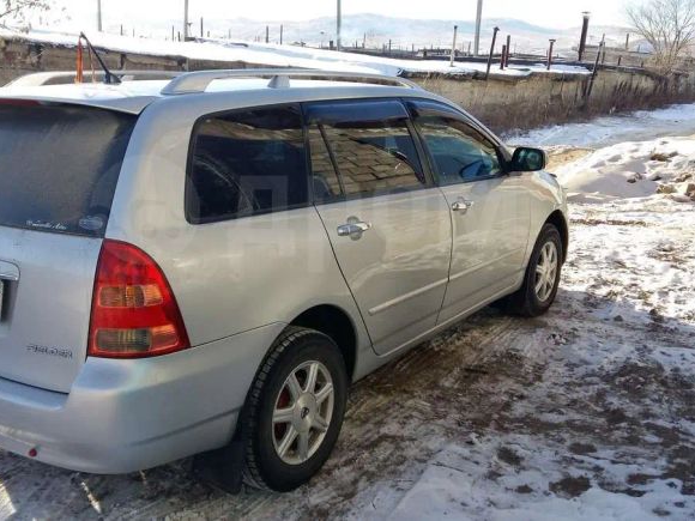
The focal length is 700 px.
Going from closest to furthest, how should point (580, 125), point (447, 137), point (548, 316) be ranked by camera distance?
point (447, 137) < point (548, 316) < point (580, 125)

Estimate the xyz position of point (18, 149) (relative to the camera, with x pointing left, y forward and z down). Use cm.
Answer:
(119, 248, -40)

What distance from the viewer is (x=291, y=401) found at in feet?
9.18

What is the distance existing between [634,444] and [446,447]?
0.91m

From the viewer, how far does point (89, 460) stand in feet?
7.48

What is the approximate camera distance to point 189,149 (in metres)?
2.47

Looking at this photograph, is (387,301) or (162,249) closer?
(162,249)

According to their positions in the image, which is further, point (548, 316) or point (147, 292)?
point (548, 316)

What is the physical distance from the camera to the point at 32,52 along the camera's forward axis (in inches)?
381

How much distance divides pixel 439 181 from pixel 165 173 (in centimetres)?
180

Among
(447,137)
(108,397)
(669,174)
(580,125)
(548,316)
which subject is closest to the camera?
(108,397)

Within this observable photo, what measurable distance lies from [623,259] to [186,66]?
8.43m

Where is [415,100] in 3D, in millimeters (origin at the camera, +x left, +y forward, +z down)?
(-365, 3854, -871)

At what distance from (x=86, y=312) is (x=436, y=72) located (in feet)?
59.9

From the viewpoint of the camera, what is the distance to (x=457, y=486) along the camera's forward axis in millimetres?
2967

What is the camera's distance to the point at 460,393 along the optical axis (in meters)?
3.89

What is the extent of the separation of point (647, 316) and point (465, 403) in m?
2.18

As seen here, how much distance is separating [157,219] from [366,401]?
1.83m

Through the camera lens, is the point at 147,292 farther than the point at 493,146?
No

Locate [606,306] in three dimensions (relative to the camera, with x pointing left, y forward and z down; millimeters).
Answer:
(-1964, 5489, 346)

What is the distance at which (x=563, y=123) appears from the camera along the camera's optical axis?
25.1 meters

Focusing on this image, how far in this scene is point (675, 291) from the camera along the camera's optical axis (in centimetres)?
581

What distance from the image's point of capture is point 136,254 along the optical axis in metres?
2.21
